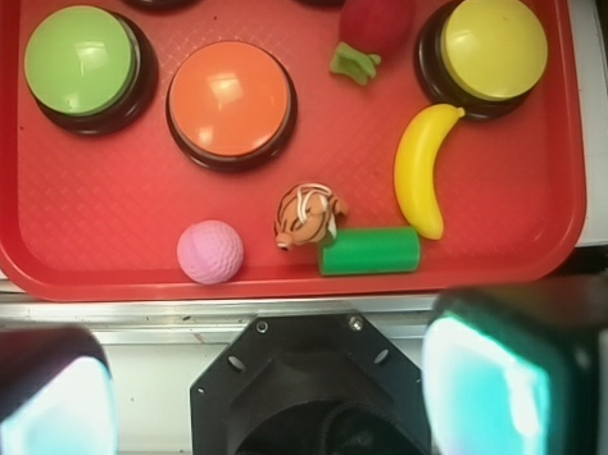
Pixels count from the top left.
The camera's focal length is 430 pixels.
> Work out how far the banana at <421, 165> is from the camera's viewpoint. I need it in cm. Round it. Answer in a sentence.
The depth of the banana at <421, 165> is 27 centimetres.
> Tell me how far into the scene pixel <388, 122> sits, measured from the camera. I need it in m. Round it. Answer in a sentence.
Measured from the camera, pixel <388, 122> is 0.29 metres away.
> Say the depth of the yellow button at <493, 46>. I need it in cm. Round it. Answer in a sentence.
Relative to the camera, the yellow button at <493, 46> sits at a depth of 26 centimetres.
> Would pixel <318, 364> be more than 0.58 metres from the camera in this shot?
no
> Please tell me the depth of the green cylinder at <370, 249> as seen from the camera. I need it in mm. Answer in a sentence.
From where the picture was taken, the green cylinder at <370, 249> is about 270 millimetres away.
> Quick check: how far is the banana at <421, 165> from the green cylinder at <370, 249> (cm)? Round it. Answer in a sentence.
As the crow flies, the banana at <421, 165> to the green cylinder at <370, 249> is 6 centimetres.
